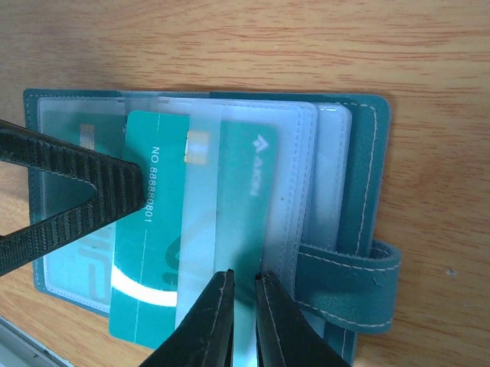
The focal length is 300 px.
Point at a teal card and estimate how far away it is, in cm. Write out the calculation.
Position in the image: (153, 252)
Edge pixels: (140, 344), (156, 113)
Apparent size = √((156 - 140)² + (344 - 113)²) = 232 px
Actual size ≈ 9.0 cm
Distance from the camera = focal length · actual size / apparent size = 300 · 9.0 / 232 = 11.6 cm
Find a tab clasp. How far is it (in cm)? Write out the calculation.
Position in the image: (348, 287)
Edge pixels: (295, 278), (396, 290)
Apparent size = √((396 - 295)² + (290 - 278)²) = 102 px
Actual size ≈ 2.7 cm
Distance from the camera = focal length · actual size / apparent size = 300 · 2.7 / 102 = 7.9 cm
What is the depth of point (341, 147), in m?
0.083
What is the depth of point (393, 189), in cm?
8.6
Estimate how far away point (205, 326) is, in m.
0.061
